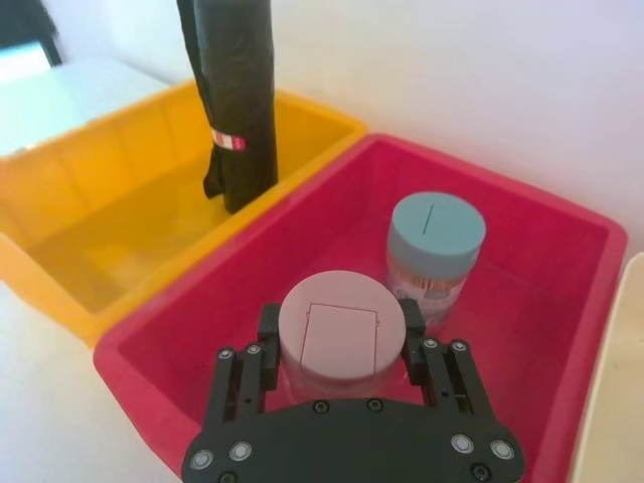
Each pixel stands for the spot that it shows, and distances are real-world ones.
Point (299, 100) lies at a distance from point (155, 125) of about 4.9 in.
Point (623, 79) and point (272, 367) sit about 9.5 in from each other.
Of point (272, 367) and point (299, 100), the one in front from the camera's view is point (272, 367).
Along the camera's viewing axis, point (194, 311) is 8.0 in out.
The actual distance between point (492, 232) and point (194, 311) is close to 8.0 in.
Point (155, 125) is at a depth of 13.3 in.
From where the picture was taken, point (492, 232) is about 10.9 in away.
